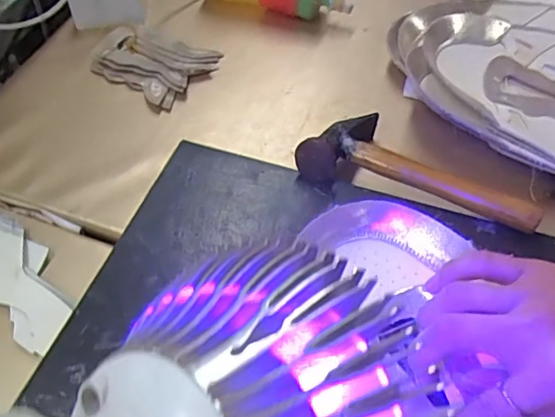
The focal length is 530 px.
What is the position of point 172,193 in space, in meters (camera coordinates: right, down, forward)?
(-0.076, -0.011, 0.376)

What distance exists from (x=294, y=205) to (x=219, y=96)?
0.15 meters

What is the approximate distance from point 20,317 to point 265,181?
192 mm

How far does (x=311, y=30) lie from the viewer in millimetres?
523

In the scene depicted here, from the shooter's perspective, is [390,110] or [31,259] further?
[390,110]

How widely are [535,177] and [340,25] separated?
0.24 m

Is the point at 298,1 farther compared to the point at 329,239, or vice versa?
the point at 298,1

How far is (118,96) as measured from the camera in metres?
0.47

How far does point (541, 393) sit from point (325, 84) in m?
0.31

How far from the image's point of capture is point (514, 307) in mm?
263

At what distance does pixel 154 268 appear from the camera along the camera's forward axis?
34.1 centimetres

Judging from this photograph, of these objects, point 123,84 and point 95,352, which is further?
point 123,84

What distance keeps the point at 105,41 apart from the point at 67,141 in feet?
0.41

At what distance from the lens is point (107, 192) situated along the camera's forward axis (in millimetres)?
406

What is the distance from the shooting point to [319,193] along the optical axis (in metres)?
0.38

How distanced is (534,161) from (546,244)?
0.225ft

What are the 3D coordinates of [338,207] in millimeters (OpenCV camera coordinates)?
(39, -1, 336)

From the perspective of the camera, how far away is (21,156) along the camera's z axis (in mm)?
418

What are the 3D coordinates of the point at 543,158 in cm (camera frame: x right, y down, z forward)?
(19.0, -3.6, 38.8)

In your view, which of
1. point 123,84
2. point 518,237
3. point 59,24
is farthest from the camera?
point 59,24

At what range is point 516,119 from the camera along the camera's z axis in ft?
1.38

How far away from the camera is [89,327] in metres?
0.32

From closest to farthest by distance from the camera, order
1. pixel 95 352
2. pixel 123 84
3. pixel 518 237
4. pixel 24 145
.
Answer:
pixel 95 352, pixel 518 237, pixel 24 145, pixel 123 84
